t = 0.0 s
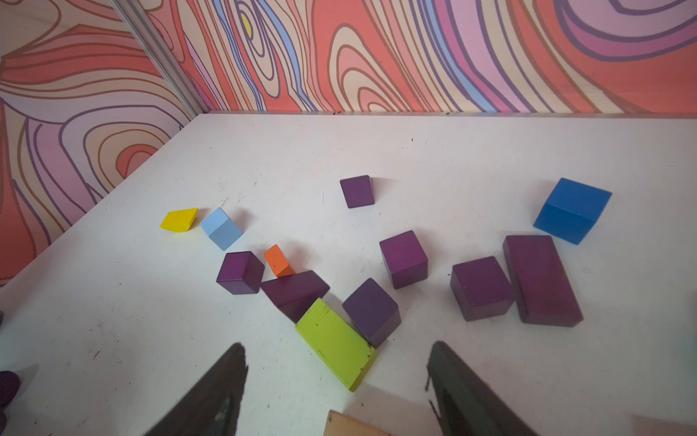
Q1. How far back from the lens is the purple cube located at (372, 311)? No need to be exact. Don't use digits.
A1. Seventeen centimetres.

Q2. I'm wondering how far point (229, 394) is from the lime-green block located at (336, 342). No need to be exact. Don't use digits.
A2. Eleven centimetres.

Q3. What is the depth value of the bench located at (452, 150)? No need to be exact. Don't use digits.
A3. Twenty-nine centimetres.

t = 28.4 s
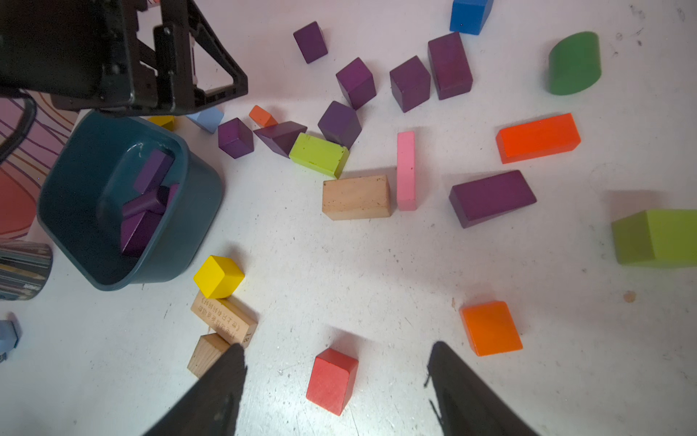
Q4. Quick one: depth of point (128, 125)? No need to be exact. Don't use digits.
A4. Thirty-six centimetres.

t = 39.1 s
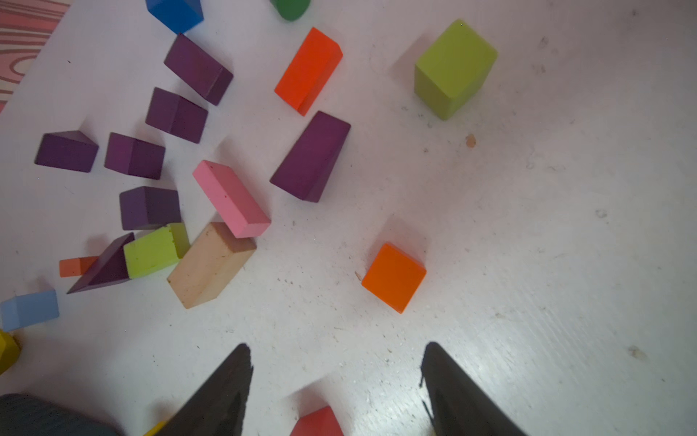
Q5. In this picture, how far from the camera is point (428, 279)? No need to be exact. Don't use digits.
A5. Sixteen centimetres.

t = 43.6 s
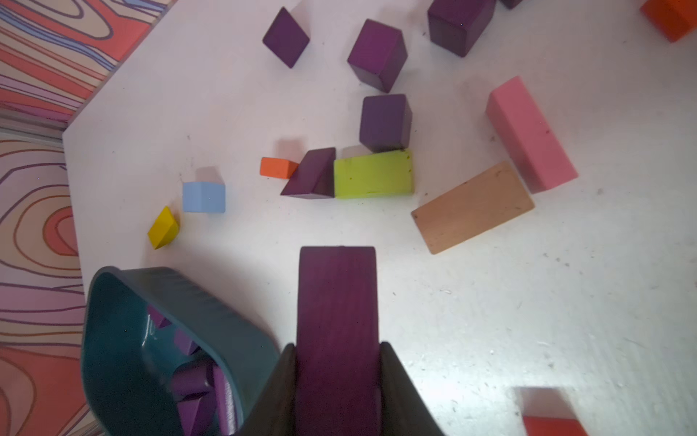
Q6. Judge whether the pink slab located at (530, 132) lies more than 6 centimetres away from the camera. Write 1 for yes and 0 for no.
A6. 1

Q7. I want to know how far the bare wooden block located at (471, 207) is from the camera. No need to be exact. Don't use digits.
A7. Fifteen centimetres.

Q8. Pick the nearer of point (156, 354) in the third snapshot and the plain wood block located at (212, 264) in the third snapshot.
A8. The plain wood block located at (212, 264) in the third snapshot.

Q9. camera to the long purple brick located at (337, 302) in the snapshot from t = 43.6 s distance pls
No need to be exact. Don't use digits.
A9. Ten centimetres.

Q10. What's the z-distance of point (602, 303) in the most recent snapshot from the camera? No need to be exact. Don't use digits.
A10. Fourteen centimetres.

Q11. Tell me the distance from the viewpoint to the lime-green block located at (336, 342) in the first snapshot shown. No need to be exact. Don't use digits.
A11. Eighteen centimetres.

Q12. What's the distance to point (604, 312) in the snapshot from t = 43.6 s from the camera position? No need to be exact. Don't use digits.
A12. Fourteen centimetres.

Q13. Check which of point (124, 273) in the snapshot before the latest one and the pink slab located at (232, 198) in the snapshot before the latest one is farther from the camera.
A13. Point (124, 273) in the snapshot before the latest one.

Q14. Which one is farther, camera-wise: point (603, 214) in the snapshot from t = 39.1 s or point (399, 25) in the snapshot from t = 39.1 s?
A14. Point (399, 25) in the snapshot from t = 39.1 s.

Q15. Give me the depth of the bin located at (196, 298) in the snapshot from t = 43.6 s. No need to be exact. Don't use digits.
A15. Twenty-six centimetres.

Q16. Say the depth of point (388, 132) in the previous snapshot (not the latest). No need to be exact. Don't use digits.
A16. Seventeen centimetres.

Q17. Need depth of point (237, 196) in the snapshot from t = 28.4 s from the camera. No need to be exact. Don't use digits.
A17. Thirty centimetres.

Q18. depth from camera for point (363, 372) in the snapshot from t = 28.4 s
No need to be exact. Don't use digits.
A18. Twenty-one centimetres.

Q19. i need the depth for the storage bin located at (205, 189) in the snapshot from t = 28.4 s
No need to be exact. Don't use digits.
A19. Twenty-eight centimetres.

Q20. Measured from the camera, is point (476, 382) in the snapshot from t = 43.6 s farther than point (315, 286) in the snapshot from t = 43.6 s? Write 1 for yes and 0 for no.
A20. 1

